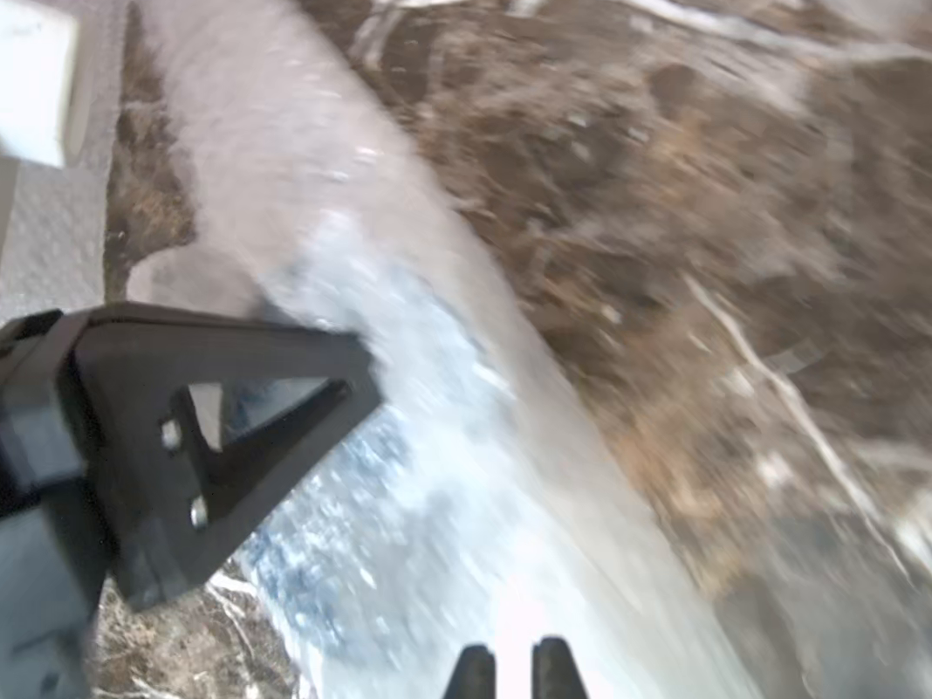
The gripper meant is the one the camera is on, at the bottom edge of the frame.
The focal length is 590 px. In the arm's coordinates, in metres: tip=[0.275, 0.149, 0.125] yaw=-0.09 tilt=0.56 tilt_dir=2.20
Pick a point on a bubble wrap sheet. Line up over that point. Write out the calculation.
Bubble wrap sheet: at (53, 246)
Spot straight below the gripper: (644, 485)
Error right in the image ≈ -0.309 m
Error up in the image ≈ 0.085 m
Image right, in the arm's axes = (cos(yaw), sin(yaw)) = (cos(-0.09), sin(-0.09)) = (0.996, -0.090)
Image up, in the arm's axes = (-sin(yaw), cos(yaw)) = (0.090, 0.996)
Move = error right × image right + error up × image up = -0.309 × (0.996, -0.090) + 0.085 × (0.090, 0.996) = (-0.300, 0.112) m
Goal = tip + move = (0.275, 0.149) + (-0.300, 0.112) = (-0.025, 0.261) m
Length of the move = √((-0.300)² + 0.112²) = 0.320 m
Lined up to begin with (within 0.02 m)? 0.320 ≥ 0.02, so no
